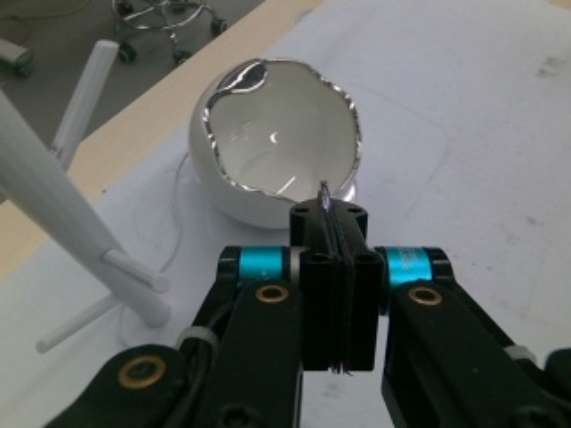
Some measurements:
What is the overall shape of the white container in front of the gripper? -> It is rounded, like an egg with its top broken open.
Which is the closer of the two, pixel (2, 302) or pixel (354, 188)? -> pixel (2, 302)
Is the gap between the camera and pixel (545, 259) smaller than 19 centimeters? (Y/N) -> N
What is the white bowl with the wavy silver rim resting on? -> It is resting on a table with a whitish covering.
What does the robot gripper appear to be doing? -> It appears to be reaching toward a white bowl on the table with its jaws closed.
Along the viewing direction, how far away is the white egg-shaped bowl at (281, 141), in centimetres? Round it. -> ~35 centimeters
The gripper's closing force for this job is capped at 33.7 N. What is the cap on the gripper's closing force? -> 33.7 N
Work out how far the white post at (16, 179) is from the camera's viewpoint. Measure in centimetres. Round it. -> ~12 centimeters
